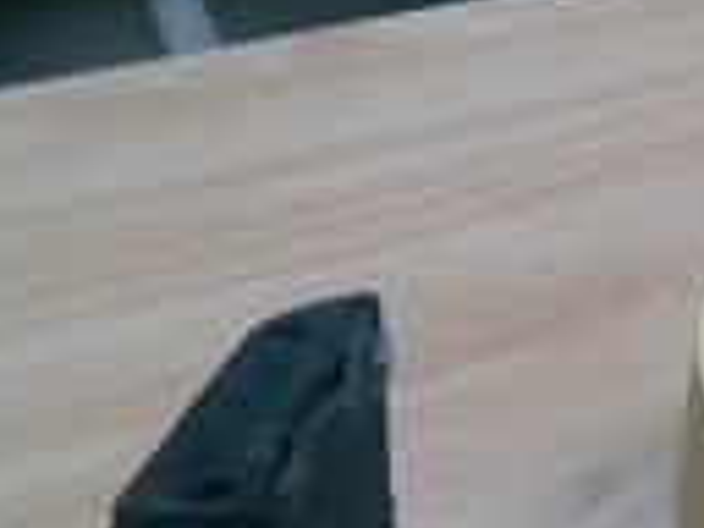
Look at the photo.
what's the real distance the spot at 35,250 to the spot at 255,316
I need it in cm. Roughly is fine. Tell me briefly.
Answer: I'd say 7 cm.
Tell me the distance from the camera to the spot at 156,508. I need it in cm. Roughly is fine. Tell me briefly.
Answer: It's about 7 cm away.
Can you tell me which is farther away, the spot at 35,250 or the spot at 387,30? Tell me briefly.
Answer: The spot at 387,30, I'd say.
Report the depth value at the spot at 217,239. I need it in cm. Roughly is fine. Tell me briefly.
Answer: 38 cm, roughly.
